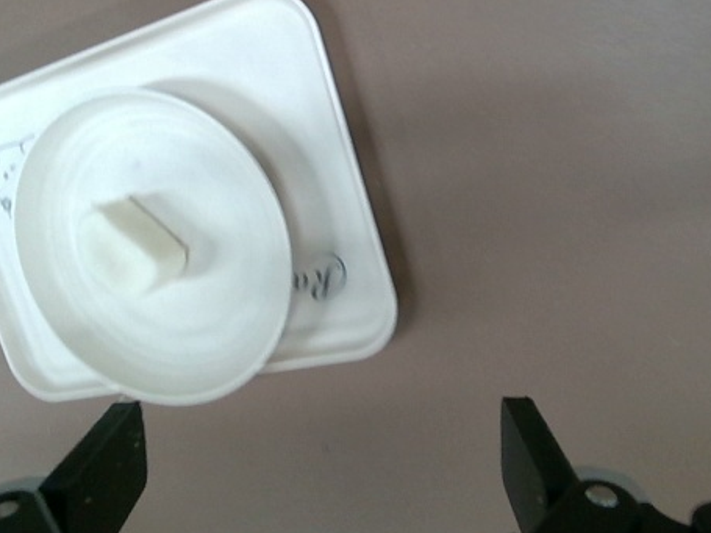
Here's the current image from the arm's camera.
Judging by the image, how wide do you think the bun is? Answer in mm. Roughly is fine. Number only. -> 60
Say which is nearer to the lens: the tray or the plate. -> tray
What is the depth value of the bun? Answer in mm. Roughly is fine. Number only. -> 356
